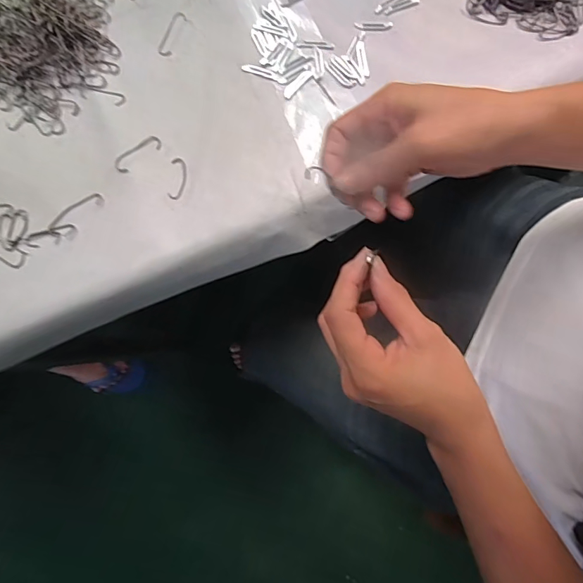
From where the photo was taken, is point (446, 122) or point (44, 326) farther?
point (44, 326)

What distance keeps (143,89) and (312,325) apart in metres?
0.363

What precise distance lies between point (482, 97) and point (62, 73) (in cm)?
36.8

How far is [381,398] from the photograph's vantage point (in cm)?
25.5

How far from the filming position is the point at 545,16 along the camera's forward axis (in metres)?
0.371

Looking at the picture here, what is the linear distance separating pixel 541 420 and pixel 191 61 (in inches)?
16.57

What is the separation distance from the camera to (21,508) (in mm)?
1283

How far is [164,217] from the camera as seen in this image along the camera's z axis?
37.9cm

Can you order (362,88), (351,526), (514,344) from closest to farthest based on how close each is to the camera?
(514,344)
(362,88)
(351,526)

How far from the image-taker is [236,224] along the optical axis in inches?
14.73

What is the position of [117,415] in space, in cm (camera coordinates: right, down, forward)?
(-52.8, 36.8, 144.5)

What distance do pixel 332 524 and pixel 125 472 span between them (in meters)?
0.660

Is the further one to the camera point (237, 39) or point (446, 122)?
point (237, 39)

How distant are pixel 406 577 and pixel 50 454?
100.4 cm

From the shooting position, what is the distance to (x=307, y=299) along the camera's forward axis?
0.613 metres

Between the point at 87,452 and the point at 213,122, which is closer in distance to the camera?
the point at 213,122

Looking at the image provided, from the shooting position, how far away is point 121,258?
37.6cm

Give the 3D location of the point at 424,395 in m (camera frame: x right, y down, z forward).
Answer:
(0.076, 0.057, 0.251)

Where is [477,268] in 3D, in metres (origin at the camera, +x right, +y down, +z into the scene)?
(0.186, -0.025, 0.425)

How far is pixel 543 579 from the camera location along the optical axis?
25.6 cm

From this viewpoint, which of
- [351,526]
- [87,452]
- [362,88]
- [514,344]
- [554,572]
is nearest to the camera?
[554,572]

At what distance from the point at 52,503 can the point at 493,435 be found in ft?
4.565

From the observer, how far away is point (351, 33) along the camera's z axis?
385 mm
